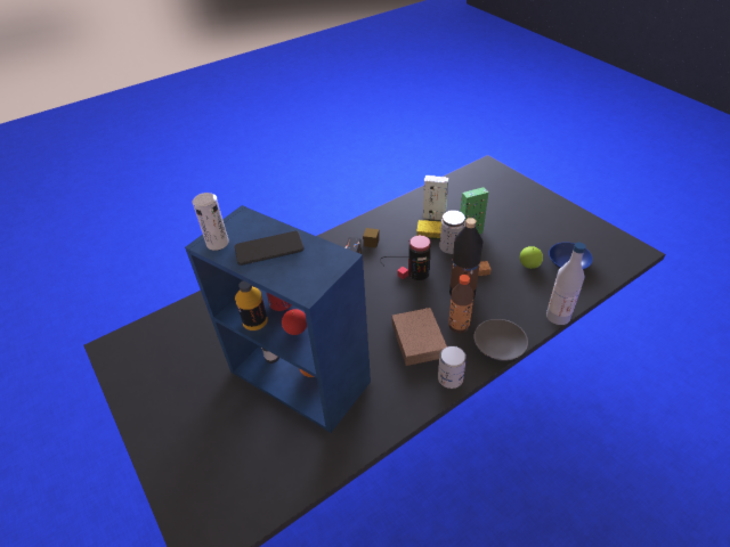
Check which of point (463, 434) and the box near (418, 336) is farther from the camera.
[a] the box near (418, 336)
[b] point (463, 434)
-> [b]
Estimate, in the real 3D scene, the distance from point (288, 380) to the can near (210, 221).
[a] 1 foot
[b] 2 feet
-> [b]
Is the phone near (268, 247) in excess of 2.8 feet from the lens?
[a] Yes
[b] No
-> [a]
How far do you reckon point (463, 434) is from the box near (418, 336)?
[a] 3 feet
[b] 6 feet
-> [a]
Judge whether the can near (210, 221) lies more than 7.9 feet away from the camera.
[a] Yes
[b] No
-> [b]
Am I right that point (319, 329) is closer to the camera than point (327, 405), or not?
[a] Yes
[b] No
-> [a]
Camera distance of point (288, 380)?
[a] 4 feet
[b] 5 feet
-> [b]
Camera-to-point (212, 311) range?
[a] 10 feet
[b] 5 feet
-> [b]
